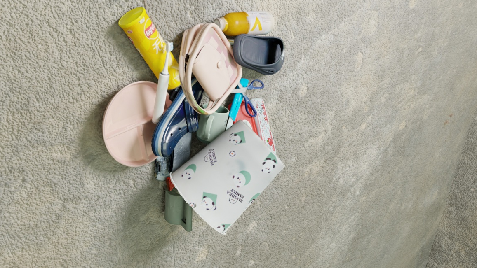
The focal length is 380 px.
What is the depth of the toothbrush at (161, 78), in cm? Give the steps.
Edge pixels: (169, 41), (156, 123)
True span across the view: about 20.9 cm
Apparent span = sqrt((169 - 156)^2 + (123 - 41)^2) = 83 px
Distance from the camera = focal length * true span / apparent span = 380 * 20.9 / 83 = 95.7 cm
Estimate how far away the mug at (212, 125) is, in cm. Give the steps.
Edge pixels: (226, 107), (200, 140)
True span across the view: about 12.5 cm
Apparent span = sqrt((226 - 200)^2 + (140 - 107)^2) = 42 px
Distance from the camera = focal length * true span / apparent span = 380 * 12.5 / 42 = 113.1 cm
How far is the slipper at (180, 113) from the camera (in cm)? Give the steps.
Edge pixels: (201, 87), (156, 156)
True span across the view: about 22.1 cm
Apparent span = sqrt((201 - 156)^2 + (156 - 87)^2) = 82 px
Distance from the camera = focal length * true span / apparent span = 380 * 22.1 / 82 = 102.4 cm
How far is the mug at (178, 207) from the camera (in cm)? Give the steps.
Edge pixels: (165, 188), (190, 231)
True span across the view: about 15.0 cm
Apparent span = sqrt((190 - 165)^2 + (231 - 188)^2) = 50 px
Distance from the camera = focal length * true span / apparent span = 380 * 15.0 / 50 = 114.0 cm
